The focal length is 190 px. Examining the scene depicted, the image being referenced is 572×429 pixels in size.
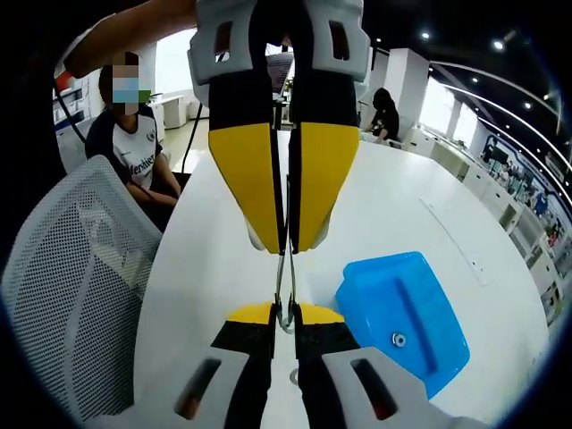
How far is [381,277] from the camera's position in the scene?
0.209 meters

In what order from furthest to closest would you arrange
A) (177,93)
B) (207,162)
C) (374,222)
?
(177,93) → (207,162) → (374,222)

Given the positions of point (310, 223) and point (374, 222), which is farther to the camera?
point (374, 222)

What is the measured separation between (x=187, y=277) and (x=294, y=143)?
0.684ft

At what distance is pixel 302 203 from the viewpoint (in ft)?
0.211

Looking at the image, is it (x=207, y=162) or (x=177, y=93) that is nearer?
(x=207, y=162)

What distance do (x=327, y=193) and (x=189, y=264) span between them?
8.43 inches

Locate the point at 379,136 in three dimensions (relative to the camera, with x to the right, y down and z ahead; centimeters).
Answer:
(105.3, -94.6, 185.2)

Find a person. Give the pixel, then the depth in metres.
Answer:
(135, 152), 0.514 metres

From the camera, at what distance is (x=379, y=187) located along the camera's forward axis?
430 millimetres

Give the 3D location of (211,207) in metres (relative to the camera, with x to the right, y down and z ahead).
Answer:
(-0.129, -0.018, 0.301)

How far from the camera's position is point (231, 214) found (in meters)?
0.294

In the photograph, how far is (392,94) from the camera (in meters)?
2.910

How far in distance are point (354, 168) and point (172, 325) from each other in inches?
20.79

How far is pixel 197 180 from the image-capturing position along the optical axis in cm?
36.2

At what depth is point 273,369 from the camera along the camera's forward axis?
0.135 meters

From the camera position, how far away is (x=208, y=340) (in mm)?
147

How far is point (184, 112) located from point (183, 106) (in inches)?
5.37
